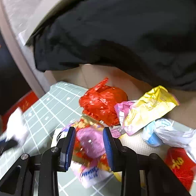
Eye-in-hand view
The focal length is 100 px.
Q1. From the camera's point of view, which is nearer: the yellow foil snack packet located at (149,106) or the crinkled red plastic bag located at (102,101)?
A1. The yellow foil snack packet

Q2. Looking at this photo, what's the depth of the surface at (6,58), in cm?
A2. Approximately 123 cm

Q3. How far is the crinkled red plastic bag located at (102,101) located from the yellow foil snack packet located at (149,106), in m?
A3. Approximately 0.09 m

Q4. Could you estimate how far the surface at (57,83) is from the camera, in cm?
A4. Approximately 50 cm

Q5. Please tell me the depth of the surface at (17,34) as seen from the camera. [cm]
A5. Approximately 42 cm

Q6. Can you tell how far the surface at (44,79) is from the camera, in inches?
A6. Approximately 27 in

